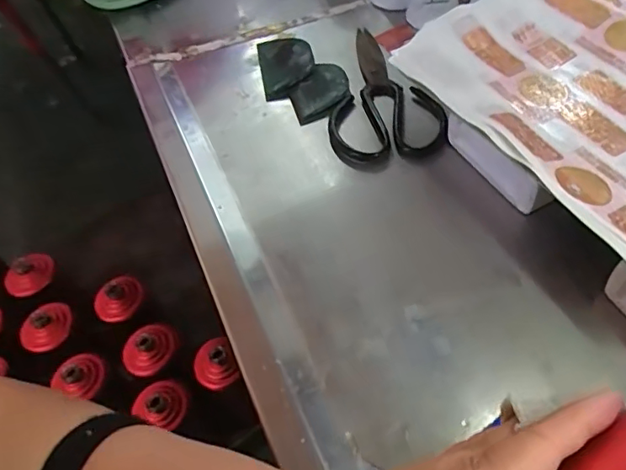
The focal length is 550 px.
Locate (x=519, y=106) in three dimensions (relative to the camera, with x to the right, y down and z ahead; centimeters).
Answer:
(16.3, -10.1, 42.0)

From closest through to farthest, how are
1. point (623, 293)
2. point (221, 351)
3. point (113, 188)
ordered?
1. point (623, 293)
2. point (221, 351)
3. point (113, 188)

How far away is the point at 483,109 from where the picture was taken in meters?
0.410

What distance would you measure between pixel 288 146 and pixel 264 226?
7.8cm

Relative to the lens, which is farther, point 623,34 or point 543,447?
point 623,34

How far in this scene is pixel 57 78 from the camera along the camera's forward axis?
1.478 metres

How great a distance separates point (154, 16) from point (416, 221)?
40.3 centimetres

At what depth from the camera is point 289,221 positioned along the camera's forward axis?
46.5cm

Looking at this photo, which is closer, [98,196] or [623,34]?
[623,34]

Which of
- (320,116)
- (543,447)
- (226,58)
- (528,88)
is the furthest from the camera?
(226,58)

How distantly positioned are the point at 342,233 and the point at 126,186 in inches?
42.70

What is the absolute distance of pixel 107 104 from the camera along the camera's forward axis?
1.476 meters

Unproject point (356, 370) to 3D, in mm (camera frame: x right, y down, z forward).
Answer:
(29, 88, 369)

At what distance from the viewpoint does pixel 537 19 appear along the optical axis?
0.476 metres

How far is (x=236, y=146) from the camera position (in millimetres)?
492

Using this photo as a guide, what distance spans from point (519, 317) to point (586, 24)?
277mm

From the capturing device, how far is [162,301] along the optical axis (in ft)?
3.431

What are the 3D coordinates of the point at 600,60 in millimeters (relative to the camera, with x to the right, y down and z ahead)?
(244, -149, 443)

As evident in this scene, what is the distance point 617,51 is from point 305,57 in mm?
285

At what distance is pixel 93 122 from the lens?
1.484 metres

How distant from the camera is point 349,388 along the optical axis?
366 mm

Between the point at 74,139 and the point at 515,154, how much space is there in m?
1.320

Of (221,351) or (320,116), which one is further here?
(221,351)
